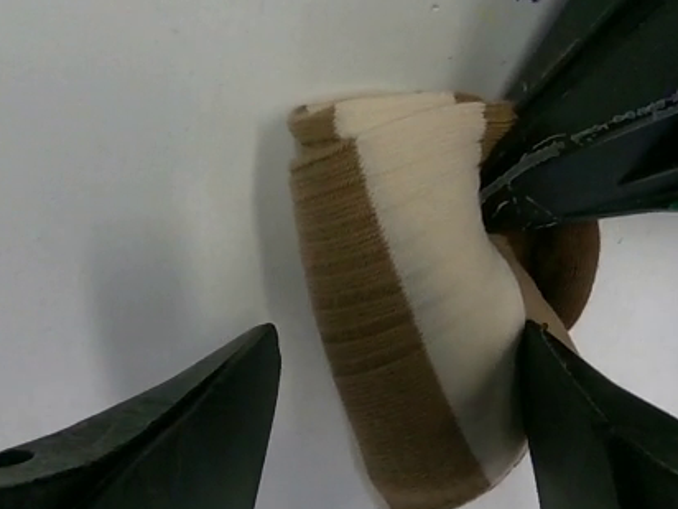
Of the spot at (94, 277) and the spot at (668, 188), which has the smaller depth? the spot at (668, 188)
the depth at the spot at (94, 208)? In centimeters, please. 14.1cm
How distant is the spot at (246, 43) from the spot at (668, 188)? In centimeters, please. 9.1cm
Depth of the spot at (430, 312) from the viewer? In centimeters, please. 12.0cm
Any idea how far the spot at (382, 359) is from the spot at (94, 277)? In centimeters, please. 6.7cm
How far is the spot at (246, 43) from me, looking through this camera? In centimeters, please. 13.4cm
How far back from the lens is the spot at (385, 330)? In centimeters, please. 12.2cm
